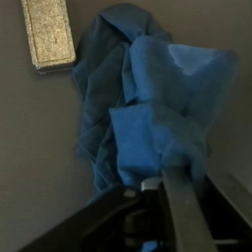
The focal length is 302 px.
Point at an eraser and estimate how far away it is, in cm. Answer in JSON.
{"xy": [48, 23], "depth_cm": 34.8}
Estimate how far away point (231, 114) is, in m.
0.42
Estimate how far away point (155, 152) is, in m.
0.14
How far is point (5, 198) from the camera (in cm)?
37.0
